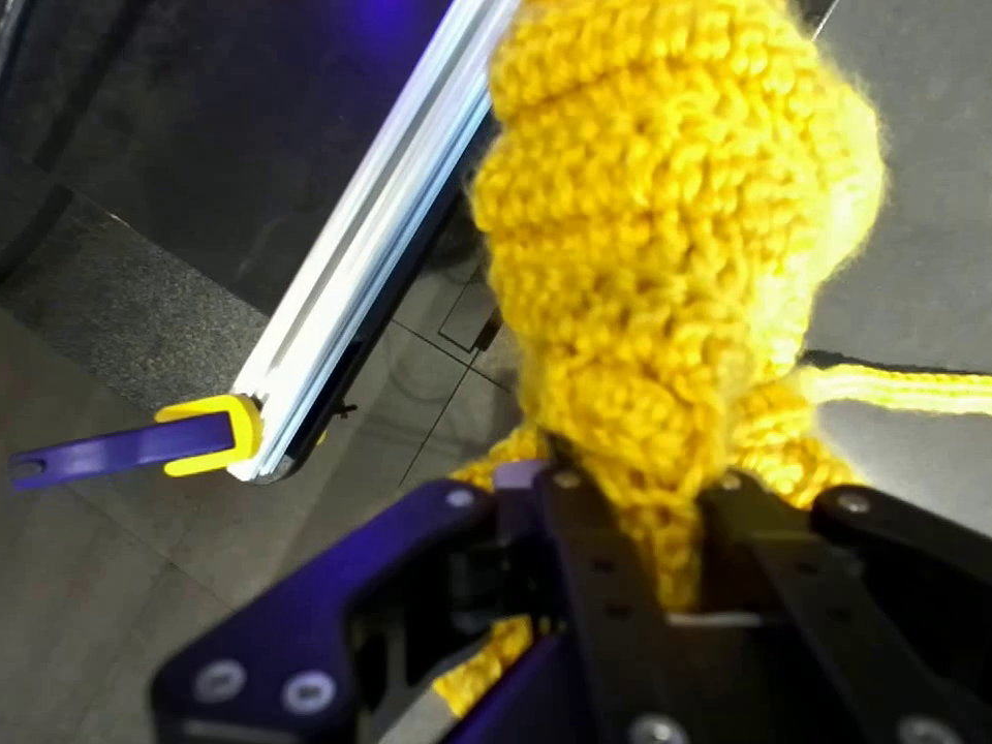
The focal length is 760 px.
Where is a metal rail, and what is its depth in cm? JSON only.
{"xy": [371, 243], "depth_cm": 29.6}
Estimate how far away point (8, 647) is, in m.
1.521
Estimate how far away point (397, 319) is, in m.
1.301
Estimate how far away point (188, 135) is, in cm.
33.2
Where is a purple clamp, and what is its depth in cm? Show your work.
Pixel: (129, 453)
Endpoints: (12, 476), (260, 423)
Apparent size = sqrt((260 - 12)^2 + (476 - 423)^2) = 254 px
Actual size ≈ 9.3 cm
Depth = focal length * actual size / apparent size = 760 * 9.3 / 254 = 27.8 cm
